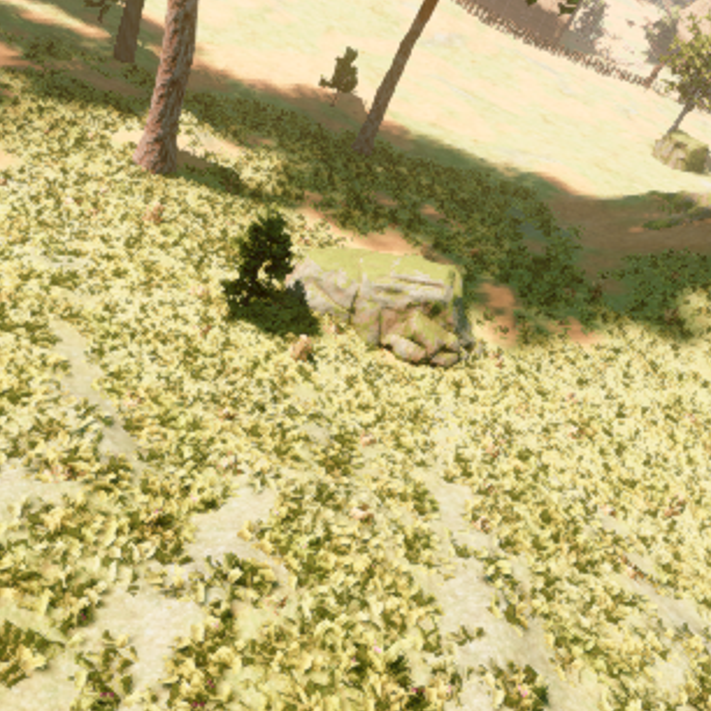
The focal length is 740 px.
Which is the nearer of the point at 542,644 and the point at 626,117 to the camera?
the point at 542,644

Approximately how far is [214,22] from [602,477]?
37763 millimetres

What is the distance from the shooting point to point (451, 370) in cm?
2360

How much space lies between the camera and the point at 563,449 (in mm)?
21341

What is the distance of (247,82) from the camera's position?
131 ft

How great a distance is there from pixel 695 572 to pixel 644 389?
7.04m

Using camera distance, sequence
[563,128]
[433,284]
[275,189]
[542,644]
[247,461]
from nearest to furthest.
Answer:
[542,644] → [247,461] → [433,284] → [275,189] → [563,128]

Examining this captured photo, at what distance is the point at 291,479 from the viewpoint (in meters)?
15.7

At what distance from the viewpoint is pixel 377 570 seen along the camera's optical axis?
1433 centimetres

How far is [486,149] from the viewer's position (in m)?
42.9

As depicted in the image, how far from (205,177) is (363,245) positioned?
6883mm

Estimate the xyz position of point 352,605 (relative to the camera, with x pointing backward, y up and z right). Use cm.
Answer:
(-1323, -399, 1)

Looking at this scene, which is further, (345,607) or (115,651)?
(345,607)

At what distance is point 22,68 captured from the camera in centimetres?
3159

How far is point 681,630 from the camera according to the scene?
16332 millimetres

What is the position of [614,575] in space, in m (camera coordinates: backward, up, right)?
(-17.21, -4.74, 5.84)

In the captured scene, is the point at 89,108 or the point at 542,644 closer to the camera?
the point at 542,644

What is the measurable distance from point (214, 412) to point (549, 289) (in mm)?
15817

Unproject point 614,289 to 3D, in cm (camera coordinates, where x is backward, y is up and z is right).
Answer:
(-2925, 281, 1050)

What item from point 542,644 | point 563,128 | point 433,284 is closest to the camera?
point 542,644

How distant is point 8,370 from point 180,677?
27.1ft

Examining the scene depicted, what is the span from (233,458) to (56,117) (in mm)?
19910

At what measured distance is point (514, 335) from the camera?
25812mm
